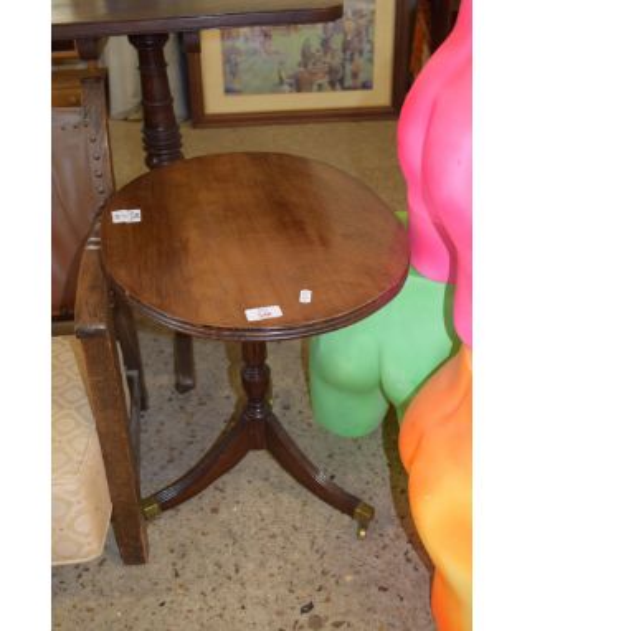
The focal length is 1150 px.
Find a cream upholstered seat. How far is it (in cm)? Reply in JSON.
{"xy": [75, 464], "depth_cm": 175.9}
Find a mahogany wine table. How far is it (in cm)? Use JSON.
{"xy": [253, 279], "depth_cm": 166.3}
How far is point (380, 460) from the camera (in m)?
2.184
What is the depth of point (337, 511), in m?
2.067
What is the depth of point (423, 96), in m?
1.666
